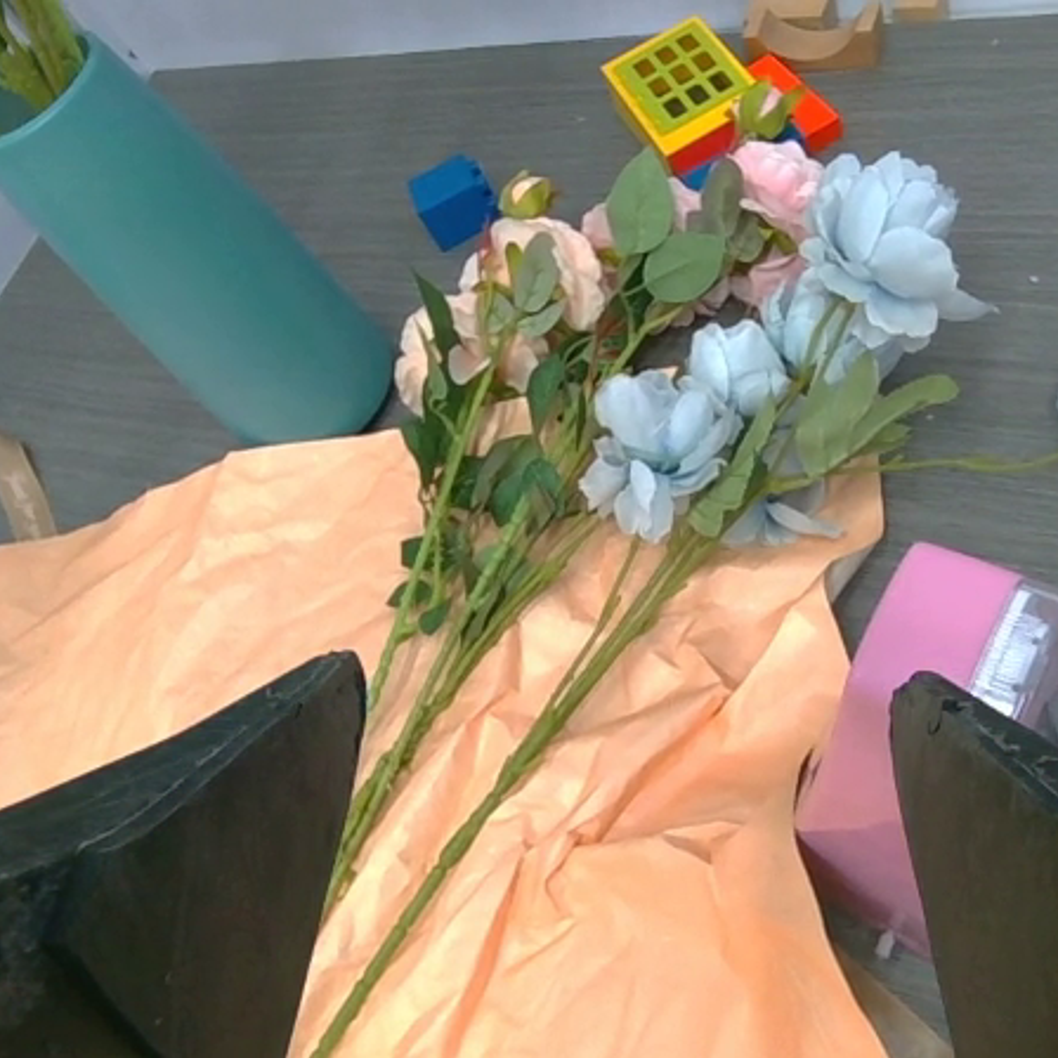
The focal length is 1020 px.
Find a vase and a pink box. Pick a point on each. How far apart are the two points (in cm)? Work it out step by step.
Vase: pixel (145, 211), depth ≈ 43.1 cm
Pink box: pixel (971, 624), depth ≈ 20.9 cm
Offset across the image ≈ 32.3 cm
Depth offset = 43.1 − 20.9 = 22.2 cm
Straight-line distance = √(offset across the image² + depth offset²) = √(32.3² + 22.2²) = 39.2 cm
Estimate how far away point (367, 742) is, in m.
0.469
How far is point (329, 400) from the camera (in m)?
0.535
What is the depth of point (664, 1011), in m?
0.371
